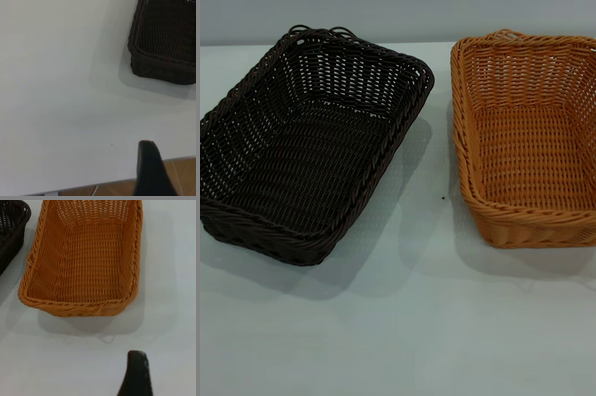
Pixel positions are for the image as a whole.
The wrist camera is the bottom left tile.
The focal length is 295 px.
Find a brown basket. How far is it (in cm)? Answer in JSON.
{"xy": [86, 253], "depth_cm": 58.7}
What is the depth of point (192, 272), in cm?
53.8
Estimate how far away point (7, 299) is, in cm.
56.0
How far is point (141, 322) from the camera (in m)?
0.502
